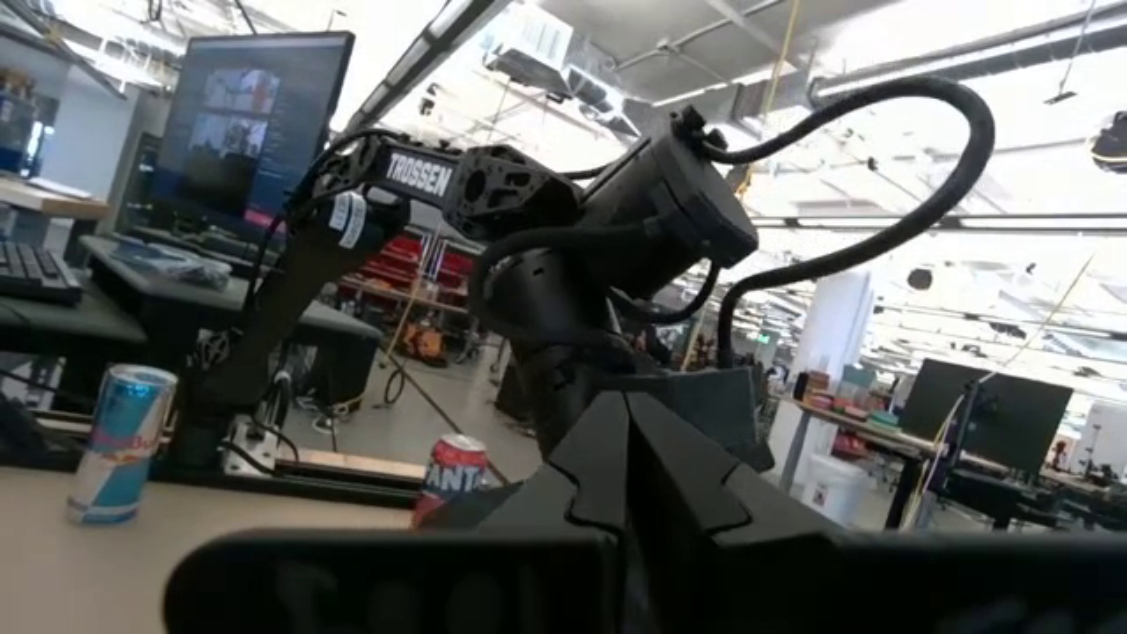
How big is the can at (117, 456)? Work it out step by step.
True size ≈ 14.1 cm
Edges: (98, 522), (144, 367)
Apparent size = √((144 − 98)² + (522 − 367)²) = 162 px
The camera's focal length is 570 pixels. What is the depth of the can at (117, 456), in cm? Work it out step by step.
Depth = focal length × true size ÷ apparent size = 570 × 14.1 ÷ 162 = 49.6 cm
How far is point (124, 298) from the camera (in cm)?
103.5
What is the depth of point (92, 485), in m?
0.50
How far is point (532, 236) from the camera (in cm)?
28.7
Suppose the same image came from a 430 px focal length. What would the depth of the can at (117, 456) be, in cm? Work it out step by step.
Depth = focal length × true size ÷ apparent size = 430 × 14.1 ÷ 162 = 37.4 cm
